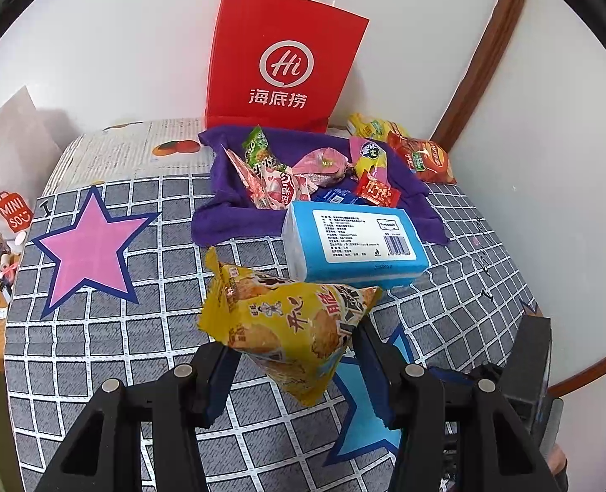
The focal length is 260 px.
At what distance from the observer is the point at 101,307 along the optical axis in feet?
0.62

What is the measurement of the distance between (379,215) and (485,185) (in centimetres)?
58.1

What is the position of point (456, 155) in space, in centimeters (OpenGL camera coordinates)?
(49.8, 29.9, -69.1)

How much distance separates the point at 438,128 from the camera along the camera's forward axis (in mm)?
686

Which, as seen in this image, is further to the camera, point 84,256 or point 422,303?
point 422,303

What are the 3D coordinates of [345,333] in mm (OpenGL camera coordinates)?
(17, -34, -95)

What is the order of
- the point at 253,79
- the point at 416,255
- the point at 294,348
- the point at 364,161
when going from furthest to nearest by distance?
the point at 364,161
the point at 253,79
the point at 416,255
the point at 294,348

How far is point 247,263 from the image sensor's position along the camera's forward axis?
10.80 inches

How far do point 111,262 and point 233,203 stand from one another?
0.16 metres

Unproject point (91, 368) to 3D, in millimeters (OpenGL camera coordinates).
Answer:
(-189, -108, -151)

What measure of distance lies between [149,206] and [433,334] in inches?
15.50

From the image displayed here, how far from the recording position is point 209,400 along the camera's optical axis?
65mm

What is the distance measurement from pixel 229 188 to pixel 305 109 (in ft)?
0.74

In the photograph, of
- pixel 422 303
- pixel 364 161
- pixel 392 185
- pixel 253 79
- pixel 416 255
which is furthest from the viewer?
pixel 392 185

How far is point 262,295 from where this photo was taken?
0.09 metres

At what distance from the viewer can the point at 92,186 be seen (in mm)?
261

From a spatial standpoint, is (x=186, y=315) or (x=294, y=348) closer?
(x=294, y=348)

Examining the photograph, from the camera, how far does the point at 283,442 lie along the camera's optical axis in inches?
6.57

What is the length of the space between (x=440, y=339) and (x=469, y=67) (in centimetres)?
77.2

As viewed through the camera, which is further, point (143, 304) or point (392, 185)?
point (392, 185)

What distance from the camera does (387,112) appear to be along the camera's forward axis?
0.60 m

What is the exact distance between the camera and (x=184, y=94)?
1.311 ft

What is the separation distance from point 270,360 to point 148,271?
0.687 feet
